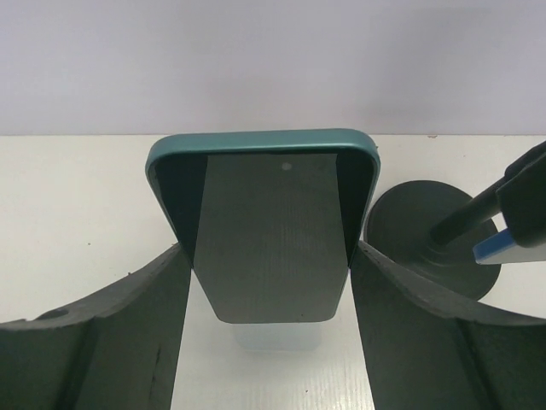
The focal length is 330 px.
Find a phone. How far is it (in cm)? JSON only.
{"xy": [264, 207], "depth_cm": 10.5}
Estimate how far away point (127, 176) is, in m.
0.31
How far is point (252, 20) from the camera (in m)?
0.23
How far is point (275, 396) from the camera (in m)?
0.24
